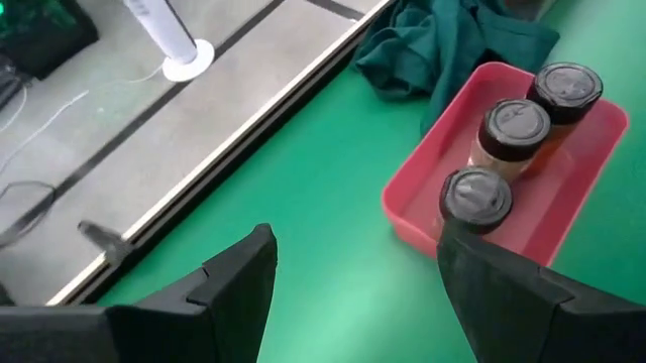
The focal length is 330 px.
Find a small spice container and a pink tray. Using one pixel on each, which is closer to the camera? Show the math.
Small spice container: pixel (515, 126), depth ≈ 22.8 cm
Pink tray: pixel (550, 195), depth ≈ 30.5 cm
Depths: 22.8 < 30.5
Answer: small spice container
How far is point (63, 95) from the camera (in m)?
1.968
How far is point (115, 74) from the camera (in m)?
1.955
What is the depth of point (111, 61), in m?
2.021
